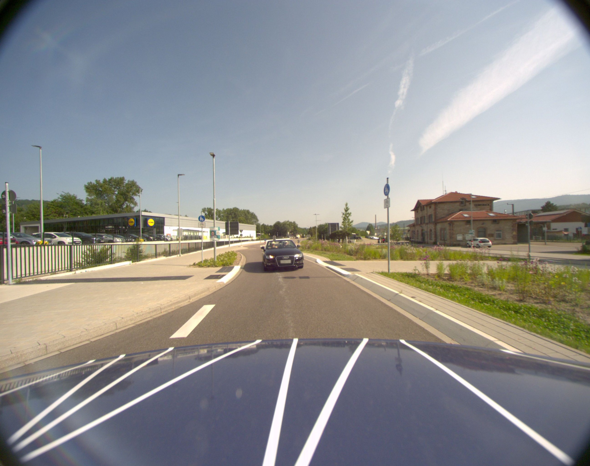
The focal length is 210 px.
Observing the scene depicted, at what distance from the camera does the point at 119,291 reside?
6.34m

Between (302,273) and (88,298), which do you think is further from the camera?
(302,273)

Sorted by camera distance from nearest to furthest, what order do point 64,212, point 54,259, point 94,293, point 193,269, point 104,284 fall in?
point 94,293 < point 104,284 < point 193,269 < point 54,259 < point 64,212

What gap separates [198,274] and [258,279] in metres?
3.37

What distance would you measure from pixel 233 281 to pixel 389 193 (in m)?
6.33

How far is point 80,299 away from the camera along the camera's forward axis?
18.1ft

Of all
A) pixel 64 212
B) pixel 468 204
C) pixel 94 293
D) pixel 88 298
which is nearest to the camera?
pixel 88 298

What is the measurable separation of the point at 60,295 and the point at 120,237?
23846 millimetres

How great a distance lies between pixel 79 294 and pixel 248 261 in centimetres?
878

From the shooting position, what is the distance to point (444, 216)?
41.2 metres

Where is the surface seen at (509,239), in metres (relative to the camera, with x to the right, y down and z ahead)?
(34.66, 0.67, 33.64)

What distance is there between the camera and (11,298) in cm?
578

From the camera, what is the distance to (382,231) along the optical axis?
2459 cm

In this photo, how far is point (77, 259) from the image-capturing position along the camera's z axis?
19026 millimetres

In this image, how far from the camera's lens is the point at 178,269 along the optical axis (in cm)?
1162

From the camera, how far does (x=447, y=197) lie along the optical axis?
138ft

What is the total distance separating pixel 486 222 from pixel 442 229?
6468 mm

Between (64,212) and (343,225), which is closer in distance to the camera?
(343,225)

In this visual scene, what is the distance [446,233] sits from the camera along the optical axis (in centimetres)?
3851

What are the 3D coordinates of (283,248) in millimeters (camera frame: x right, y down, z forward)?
(-646, 702, 10825)

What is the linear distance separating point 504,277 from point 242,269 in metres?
10.1

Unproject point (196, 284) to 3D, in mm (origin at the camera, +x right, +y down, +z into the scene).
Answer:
(-3433, 1698, 7148)

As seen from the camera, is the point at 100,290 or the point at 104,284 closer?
the point at 100,290
